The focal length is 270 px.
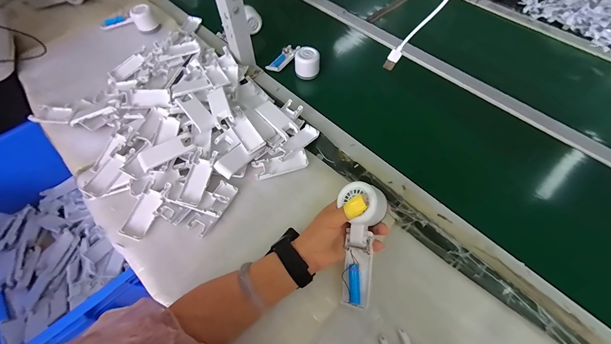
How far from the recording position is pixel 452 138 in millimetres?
563

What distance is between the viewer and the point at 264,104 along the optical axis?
56.7 centimetres

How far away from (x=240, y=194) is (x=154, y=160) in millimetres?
164

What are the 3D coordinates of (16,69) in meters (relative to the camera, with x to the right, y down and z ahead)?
(-0.696, -0.248, 0.653)

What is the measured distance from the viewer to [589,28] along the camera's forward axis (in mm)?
708

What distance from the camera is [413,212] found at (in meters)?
0.48

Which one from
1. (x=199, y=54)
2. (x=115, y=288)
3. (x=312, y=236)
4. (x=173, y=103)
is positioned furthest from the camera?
(x=199, y=54)

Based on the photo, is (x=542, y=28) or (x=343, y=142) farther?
(x=542, y=28)

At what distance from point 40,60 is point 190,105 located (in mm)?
477

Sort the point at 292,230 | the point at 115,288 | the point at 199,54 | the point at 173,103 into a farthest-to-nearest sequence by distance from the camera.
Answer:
the point at 199,54 → the point at 173,103 → the point at 115,288 → the point at 292,230

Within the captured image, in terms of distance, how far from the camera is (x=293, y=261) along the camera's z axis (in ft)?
1.24

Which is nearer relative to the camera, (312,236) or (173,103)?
(312,236)

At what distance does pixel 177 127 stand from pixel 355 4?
0.93 meters

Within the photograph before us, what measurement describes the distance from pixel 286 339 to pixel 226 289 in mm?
109

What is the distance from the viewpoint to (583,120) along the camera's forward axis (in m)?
0.66

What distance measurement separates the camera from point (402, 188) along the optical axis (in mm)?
509

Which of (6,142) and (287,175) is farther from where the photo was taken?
(6,142)

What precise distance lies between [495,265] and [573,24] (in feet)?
2.44

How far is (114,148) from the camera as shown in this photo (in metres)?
0.50

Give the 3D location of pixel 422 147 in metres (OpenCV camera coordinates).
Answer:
(0.251, -0.054, 0.582)

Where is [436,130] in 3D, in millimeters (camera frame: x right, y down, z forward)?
(277, -89, 576)

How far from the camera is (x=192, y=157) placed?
508mm
